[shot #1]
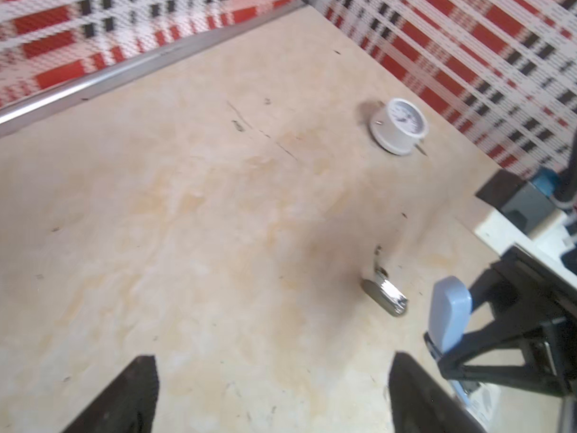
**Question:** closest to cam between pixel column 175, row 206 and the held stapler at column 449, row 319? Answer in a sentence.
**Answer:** Between pixel column 175, row 206 and the held stapler at column 449, row 319, the one more in the foreground is the held stapler at column 449, row 319.

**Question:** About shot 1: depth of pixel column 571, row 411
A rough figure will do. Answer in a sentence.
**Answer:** The distance between the lens and pixel column 571, row 411 is 0.45 meters.

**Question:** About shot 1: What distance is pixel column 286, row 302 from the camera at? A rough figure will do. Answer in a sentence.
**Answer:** The distance from the camera to pixel column 286, row 302 is 0.38 meters.

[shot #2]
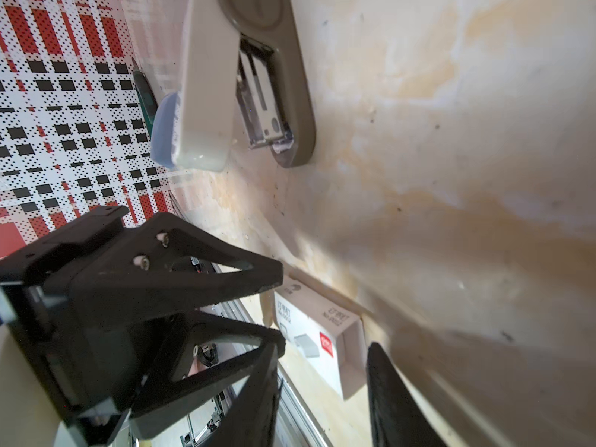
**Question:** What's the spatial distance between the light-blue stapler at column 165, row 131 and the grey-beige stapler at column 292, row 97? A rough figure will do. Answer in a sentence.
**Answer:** The actual distance between the light-blue stapler at column 165, row 131 and the grey-beige stapler at column 292, row 97 is close to 0.17 meters.

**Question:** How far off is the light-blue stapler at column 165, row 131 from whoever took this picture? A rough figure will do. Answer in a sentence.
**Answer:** Looking through the camera, the light-blue stapler at column 165, row 131 is about 0.22 meters away.

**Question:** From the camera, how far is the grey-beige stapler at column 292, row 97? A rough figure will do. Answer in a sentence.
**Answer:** The camera is separated from the grey-beige stapler at column 292, row 97 by 0.09 meters.

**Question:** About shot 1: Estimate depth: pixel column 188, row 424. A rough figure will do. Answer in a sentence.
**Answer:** The distance between the lens and pixel column 188, row 424 is 0.30 meters.

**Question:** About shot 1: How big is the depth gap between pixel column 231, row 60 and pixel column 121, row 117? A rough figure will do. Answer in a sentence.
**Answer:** Measured from the camera, pixel column 231, row 60 sits behind pixel column 121, row 117 by 0.12 meters.

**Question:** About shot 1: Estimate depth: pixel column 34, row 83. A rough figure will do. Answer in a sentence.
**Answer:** The camera is separated from pixel column 34, row 83 by 0.41 meters.

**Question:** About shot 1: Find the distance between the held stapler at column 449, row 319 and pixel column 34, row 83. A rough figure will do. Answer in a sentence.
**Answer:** The straight-line distance between the held stapler at column 449, row 319 and pixel column 34, row 83 is 0.55 meters.

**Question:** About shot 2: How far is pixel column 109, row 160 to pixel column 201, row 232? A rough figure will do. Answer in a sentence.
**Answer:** Pixel column 109, row 160 and pixel column 201, row 232 are 0.65 meters apart.

